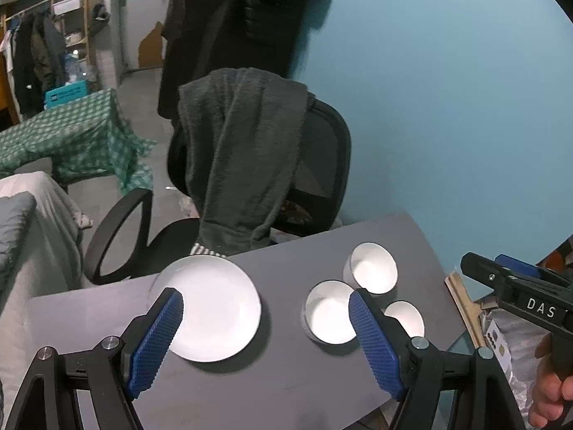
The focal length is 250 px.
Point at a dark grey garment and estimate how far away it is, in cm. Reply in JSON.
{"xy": [242, 119], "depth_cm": 51.3}
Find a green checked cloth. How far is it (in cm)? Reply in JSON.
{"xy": [88, 140], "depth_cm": 112.4}
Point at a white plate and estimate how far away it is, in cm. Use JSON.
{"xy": [221, 299], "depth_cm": 41.4}
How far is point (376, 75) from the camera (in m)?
0.595
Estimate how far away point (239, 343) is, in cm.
36.3
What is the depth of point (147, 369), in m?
0.072
